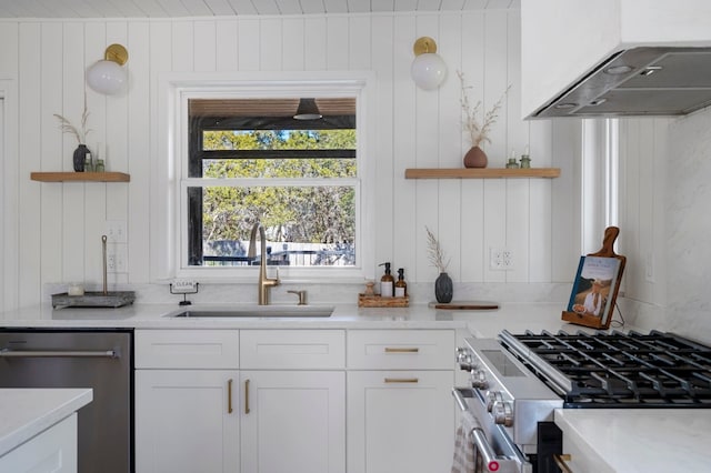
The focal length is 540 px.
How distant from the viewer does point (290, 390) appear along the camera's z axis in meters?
2.35

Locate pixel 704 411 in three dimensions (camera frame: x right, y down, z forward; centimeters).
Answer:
(69, 35, 106)

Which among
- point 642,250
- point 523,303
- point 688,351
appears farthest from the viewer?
point 523,303

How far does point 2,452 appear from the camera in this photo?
0.95 meters

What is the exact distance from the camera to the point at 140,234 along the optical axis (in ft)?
9.60

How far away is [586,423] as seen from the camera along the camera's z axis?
3.25 ft

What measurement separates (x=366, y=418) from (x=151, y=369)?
0.97m

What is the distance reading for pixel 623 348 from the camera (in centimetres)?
155

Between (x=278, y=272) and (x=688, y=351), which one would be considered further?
(x=278, y=272)

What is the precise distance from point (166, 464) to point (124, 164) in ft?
5.12

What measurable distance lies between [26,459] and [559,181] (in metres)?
2.59

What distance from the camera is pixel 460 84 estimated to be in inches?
112

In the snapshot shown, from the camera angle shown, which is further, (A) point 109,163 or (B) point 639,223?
(A) point 109,163

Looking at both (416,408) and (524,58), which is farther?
(416,408)

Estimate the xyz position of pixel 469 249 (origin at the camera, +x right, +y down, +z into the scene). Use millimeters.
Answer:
(607, 68, 2865)

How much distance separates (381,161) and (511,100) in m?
0.76

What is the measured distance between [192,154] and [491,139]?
1.65m

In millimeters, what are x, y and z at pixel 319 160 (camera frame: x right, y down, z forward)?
(-201, -423, 2984)

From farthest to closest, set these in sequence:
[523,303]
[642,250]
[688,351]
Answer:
[523,303] > [642,250] > [688,351]

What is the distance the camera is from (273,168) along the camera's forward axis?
299 cm

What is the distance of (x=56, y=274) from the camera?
9.64 ft

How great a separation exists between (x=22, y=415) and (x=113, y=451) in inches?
58.2

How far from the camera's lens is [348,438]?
2.35m
